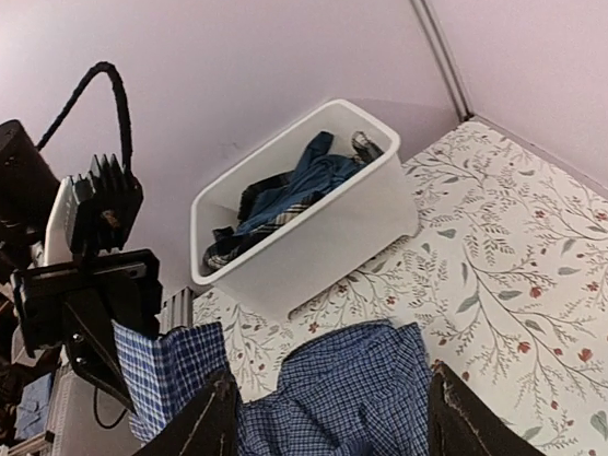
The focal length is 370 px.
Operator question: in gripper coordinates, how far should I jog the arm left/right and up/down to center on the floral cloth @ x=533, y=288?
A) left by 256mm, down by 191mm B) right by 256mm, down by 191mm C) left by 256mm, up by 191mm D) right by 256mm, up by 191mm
B)
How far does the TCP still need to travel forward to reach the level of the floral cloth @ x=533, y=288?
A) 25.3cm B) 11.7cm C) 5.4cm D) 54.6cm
A)
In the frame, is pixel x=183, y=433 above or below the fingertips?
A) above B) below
B)
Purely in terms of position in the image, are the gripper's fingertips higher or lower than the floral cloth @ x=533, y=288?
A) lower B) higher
A)
